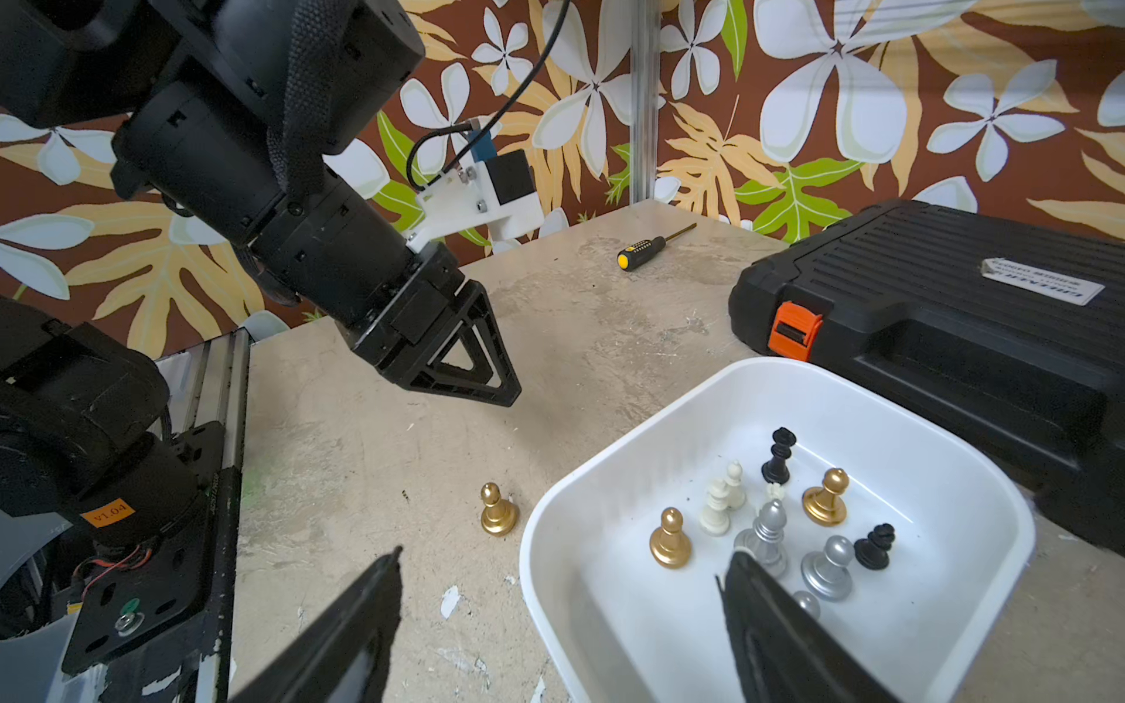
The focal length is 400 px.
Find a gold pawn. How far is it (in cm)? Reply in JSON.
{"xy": [822, 501], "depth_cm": 26.0}
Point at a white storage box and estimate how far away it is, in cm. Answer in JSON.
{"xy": [630, 623], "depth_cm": 23.2}
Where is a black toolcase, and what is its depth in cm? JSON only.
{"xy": [1002, 359], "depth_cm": 26.9}
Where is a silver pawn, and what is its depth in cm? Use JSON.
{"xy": [826, 574], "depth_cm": 22.9}
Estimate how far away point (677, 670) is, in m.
0.213
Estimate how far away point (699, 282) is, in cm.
52.0
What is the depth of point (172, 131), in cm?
15.2
